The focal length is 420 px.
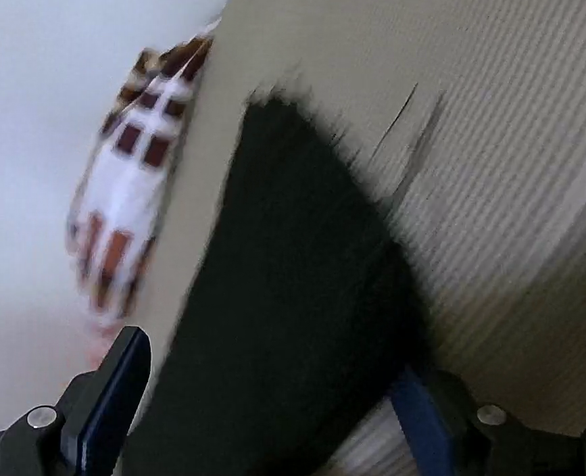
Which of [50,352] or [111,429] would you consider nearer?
[111,429]

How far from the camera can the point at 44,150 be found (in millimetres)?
689

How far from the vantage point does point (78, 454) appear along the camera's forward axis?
63 mm

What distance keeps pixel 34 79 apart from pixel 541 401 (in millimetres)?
816

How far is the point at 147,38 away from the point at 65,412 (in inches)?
28.17

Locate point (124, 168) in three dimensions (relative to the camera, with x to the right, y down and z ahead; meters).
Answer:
(-0.257, -0.106, 0.596)

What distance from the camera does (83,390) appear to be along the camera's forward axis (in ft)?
0.262

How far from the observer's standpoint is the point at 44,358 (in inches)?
38.44

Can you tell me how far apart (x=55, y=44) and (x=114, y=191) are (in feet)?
0.999

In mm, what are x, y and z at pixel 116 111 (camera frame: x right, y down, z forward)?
(-311, -225, 668)

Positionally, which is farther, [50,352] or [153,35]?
[50,352]

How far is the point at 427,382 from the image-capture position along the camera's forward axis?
3.63 inches

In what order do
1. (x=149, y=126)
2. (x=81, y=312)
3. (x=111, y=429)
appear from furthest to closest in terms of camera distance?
(x=81, y=312) > (x=149, y=126) > (x=111, y=429)

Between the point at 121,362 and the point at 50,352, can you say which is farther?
the point at 50,352

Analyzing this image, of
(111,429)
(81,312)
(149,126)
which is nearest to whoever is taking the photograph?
(111,429)

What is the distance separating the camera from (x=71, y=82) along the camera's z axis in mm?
639

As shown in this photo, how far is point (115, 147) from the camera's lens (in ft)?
2.000

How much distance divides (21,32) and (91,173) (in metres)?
0.302

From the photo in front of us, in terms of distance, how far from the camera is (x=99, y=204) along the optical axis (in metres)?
0.624

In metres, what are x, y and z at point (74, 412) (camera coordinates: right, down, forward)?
(-0.045, 0.037, 0.073)

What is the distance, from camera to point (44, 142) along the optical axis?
0.679 meters

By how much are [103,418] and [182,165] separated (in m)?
0.529

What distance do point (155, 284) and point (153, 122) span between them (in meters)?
0.238
